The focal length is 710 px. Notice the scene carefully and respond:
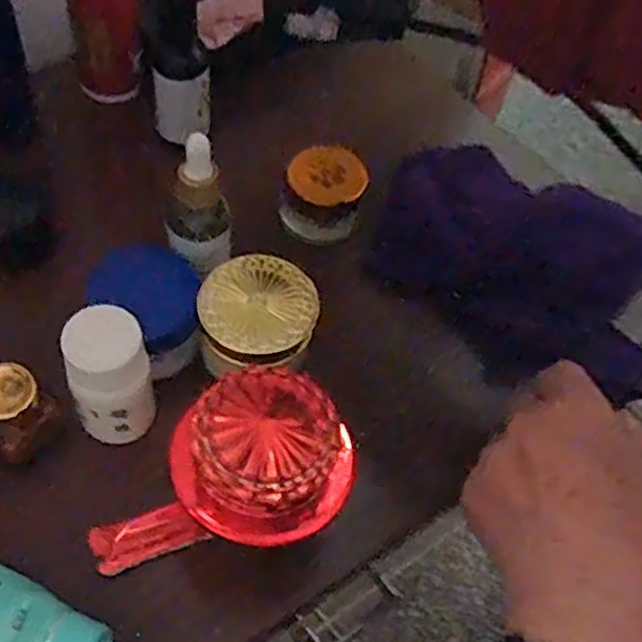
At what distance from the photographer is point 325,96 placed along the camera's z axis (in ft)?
1.57

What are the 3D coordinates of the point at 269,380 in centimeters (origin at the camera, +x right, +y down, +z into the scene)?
(-2.0, 2.3, 27.5)

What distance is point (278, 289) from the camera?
35.1cm

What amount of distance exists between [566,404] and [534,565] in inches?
2.81

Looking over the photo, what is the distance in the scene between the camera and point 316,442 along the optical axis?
0.26 metres

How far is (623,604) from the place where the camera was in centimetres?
25.6

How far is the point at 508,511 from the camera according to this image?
296mm

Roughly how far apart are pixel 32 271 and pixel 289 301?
0.18 m

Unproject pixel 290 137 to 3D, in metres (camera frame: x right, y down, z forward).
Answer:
(-0.023, -0.114, 0.489)

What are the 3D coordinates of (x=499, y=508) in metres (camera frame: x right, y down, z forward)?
(0.072, 0.078, 0.299)

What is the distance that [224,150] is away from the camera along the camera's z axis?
0.49 meters

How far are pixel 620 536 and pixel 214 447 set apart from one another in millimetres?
153

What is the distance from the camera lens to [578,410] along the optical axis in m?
0.31

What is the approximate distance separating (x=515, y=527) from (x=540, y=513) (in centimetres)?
1.1

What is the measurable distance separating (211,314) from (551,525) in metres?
0.17

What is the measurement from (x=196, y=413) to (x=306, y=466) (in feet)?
0.15

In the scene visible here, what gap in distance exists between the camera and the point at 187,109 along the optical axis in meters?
0.44

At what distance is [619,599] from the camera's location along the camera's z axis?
0.26m
